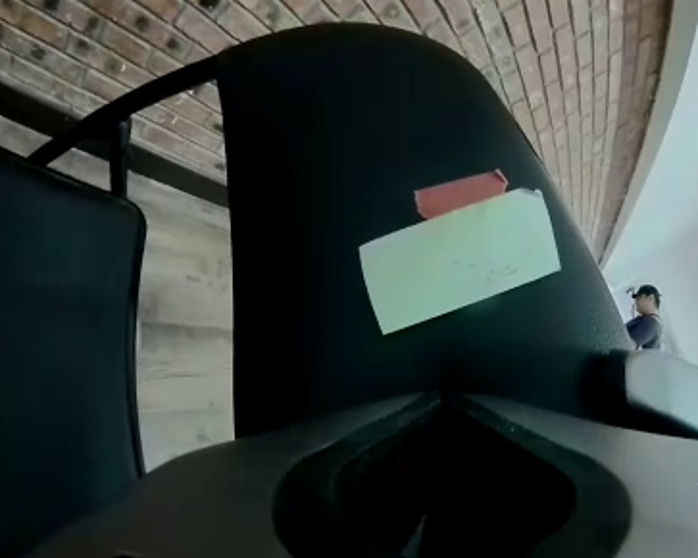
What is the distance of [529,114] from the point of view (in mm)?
677

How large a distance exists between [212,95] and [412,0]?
457 mm

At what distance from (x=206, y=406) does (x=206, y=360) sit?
4.23 inches

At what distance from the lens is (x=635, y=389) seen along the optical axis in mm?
60

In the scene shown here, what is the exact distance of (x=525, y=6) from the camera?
0.386m

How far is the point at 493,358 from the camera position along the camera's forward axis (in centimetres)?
9.4

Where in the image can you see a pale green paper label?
(460, 258)

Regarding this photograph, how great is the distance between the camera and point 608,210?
1.391m

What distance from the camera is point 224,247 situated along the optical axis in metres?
0.857

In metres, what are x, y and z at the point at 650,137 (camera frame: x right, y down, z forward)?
(1.156, -0.561, 0.662)

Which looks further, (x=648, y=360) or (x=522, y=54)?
(x=522, y=54)

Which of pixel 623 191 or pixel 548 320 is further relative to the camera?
pixel 623 191

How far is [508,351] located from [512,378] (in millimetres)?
12

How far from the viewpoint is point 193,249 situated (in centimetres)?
78.3

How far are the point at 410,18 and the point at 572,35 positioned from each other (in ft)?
1.395

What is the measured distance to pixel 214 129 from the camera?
656 mm

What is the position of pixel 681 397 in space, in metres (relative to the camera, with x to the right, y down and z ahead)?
(0.101, 0.043, 0.051)

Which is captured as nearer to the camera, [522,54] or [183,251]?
[522,54]
